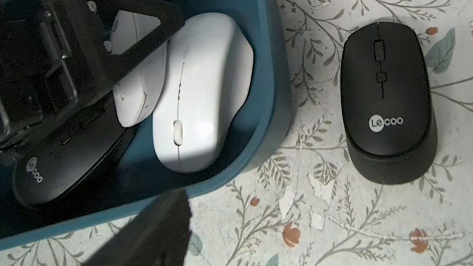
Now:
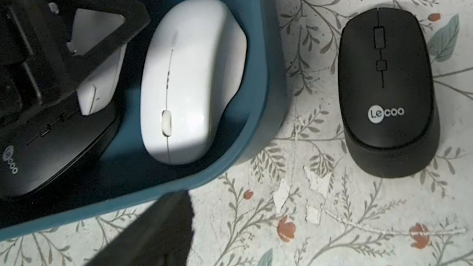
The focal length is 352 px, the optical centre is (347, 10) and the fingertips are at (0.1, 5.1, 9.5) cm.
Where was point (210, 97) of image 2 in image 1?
[219, 108]
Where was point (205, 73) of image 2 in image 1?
[214, 85]
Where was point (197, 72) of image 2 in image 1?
[206, 84]
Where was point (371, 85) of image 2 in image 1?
[372, 96]
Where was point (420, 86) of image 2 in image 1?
[419, 96]
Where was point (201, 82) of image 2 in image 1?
[210, 93]
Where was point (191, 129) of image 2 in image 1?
[200, 138]
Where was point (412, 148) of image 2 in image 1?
[411, 155]
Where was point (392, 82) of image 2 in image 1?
[391, 93]
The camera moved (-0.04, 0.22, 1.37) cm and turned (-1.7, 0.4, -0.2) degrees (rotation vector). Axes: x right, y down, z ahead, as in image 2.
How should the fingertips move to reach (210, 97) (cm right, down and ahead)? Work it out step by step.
In image 1: (219, 108)
Lens distortion: small
Corrected for the turn = (219, 108) rotated by (1.7, -0.4, 0.2) degrees = (217, 97)
Disparity in x = 217 - 210 = 7 px, too small to triangulate
Depth ≈ 23.2 cm
Right of the camera ≈ -9.0 cm
Down from the camera ≈ 5.4 cm
From the fingertips = (right, down, depth) - fingertips = (-9.0, 5.4, 23.2) - (0.1, 5.1, 9.5) = (-9.1, 0.3, 13.7) cm
Would the fingertips close on that exact spot? no
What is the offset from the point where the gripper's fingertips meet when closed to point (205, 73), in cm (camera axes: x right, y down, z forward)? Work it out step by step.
In image 1: (214, 85)
Lens distortion: small
Corrected for the turn = (214, 85) rotated by (1.7, -0.4, 0.2) degrees = (212, 74)
Disparity in x = 212 - 205 = 7 px, too small to triangulate
Depth ≈ 23.3 cm
Right of the camera ≈ -9.4 cm
Down from the camera ≈ 3.9 cm
From the fingertips = (right, down, depth) - fingertips = (-9.4, 3.9, 23.3) - (0.1, 5.1, 9.5) = (-9.5, -1.2, 13.8) cm
Would the fingertips close on that exact spot? no
